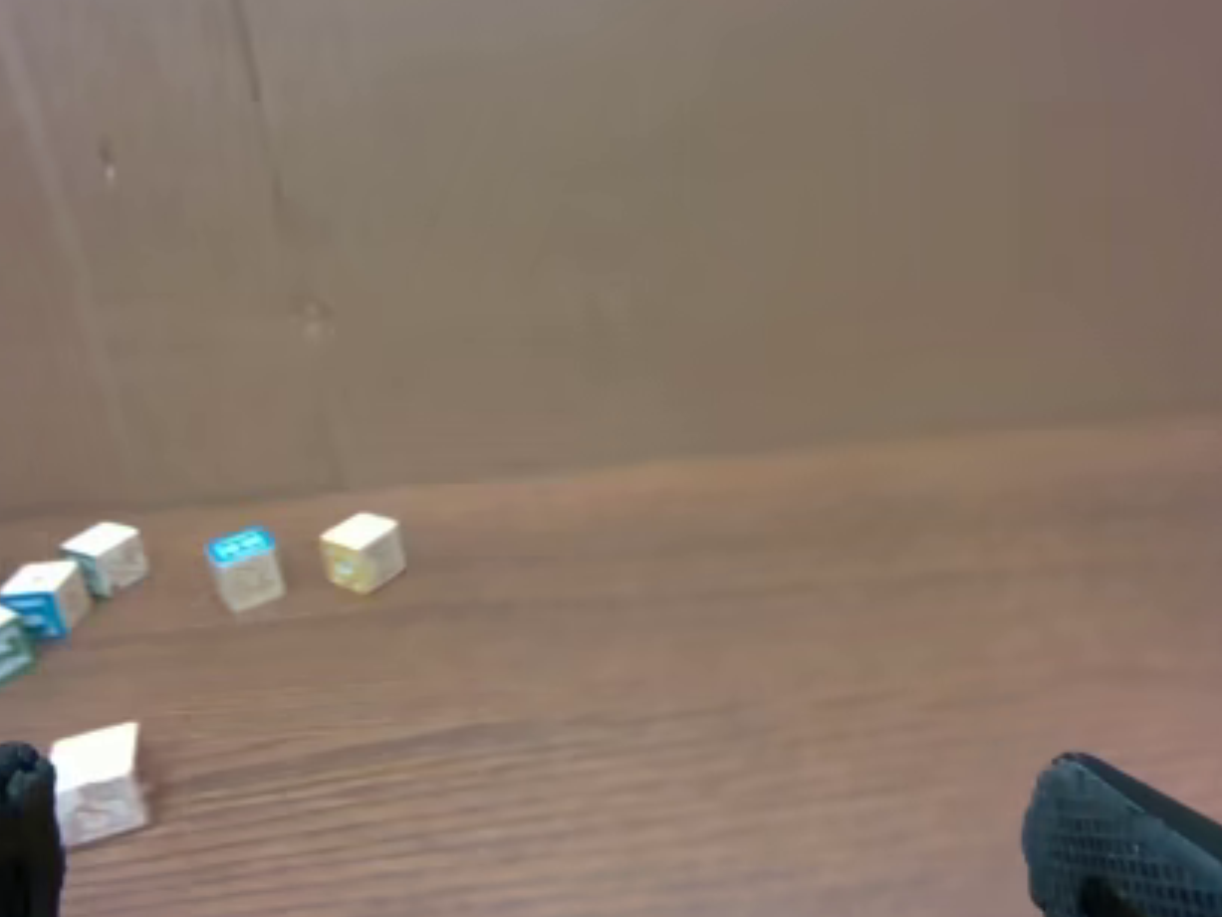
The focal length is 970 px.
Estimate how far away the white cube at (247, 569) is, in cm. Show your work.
Physical size ≈ 4.0 cm
Endpoints: (237, 532), (257, 604)
Size in pixels = √((257 - 237)² + (604 - 532)²) = 75 px
Distance = focal length · physical size / size in pixels = 970 · 4.0 / 75 = 51.7 cm
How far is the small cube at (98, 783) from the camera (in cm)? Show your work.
Physical size ≈ 3.9 cm
Endpoints: (93, 733), (104, 837)
Size in pixels = √((104 - 93)² + (837 - 733)²) = 105 px
Distance = focal length · physical size / size in pixels = 970 · 3.9 / 105 = 36.0 cm
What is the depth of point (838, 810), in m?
0.342
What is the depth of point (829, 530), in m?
0.531
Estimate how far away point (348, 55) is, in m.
0.551
